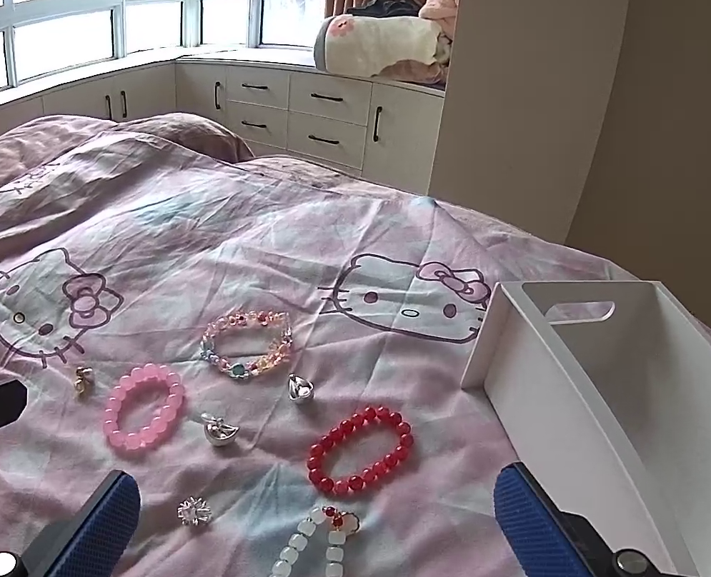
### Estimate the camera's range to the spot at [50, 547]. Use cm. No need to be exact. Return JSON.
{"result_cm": 6}

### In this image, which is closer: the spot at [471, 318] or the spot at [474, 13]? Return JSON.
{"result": "spot at [471, 318]"}

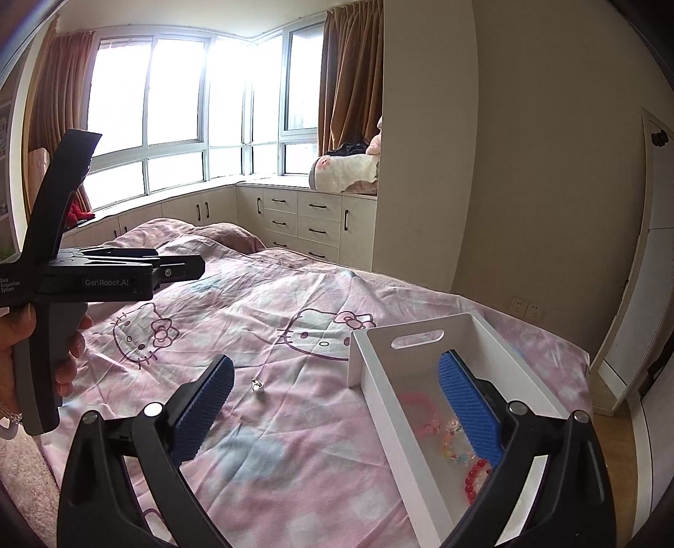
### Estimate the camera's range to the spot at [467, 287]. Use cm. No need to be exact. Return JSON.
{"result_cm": 101}

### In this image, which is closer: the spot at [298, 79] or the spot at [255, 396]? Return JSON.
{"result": "spot at [255, 396]"}

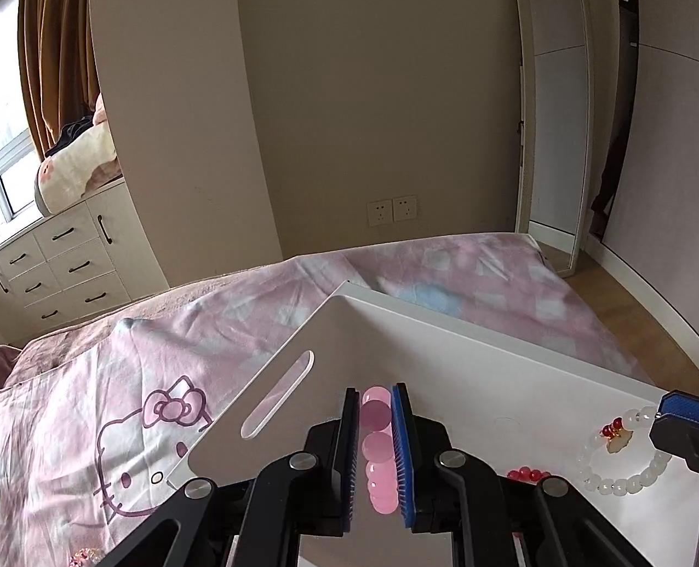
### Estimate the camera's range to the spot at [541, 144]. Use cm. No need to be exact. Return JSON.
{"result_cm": 123}

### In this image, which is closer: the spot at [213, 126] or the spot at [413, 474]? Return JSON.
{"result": "spot at [413, 474]"}

